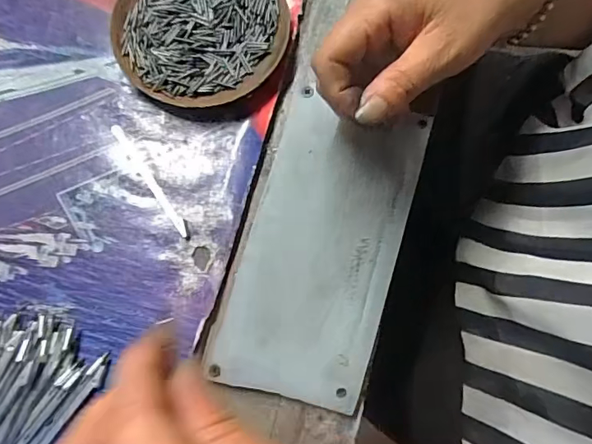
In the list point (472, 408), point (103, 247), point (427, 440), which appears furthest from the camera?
point (427, 440)

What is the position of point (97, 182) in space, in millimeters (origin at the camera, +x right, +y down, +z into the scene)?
(-132, -26, 321)

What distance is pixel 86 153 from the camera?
32.5cm

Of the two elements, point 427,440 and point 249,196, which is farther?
point 427,440

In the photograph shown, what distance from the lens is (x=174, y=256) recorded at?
312 mm

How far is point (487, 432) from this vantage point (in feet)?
1.091

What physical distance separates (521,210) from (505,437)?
0.159m

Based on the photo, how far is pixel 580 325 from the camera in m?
0.264

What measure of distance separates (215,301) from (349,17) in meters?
0.181

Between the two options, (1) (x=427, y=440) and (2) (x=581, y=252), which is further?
(1) (x=427, y=440)

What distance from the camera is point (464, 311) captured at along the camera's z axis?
37.3 centimetres

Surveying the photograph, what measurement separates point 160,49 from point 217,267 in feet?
0.504

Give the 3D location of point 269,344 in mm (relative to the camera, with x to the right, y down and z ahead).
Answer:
(-16, 75, 296)

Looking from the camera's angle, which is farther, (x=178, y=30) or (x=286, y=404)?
(x=178, y=30)

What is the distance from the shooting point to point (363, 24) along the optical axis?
0.247m

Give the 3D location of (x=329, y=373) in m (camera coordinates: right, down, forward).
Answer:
(0.020, 0.092, 0.292)

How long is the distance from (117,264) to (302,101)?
16.3 centimetres

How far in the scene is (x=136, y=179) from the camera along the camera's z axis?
0.321 m

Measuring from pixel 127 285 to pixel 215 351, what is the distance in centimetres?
7.1

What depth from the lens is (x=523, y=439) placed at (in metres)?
0.304

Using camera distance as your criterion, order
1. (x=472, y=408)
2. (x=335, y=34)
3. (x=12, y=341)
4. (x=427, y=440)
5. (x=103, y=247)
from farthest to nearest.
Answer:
(x=427, y=440)
(x=472, y=408)
(x=103, y=247)
(x=12, y=341)
(x=335, y=34)

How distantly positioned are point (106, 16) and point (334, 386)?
29.0cm

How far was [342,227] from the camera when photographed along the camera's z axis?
31.0 centimetres
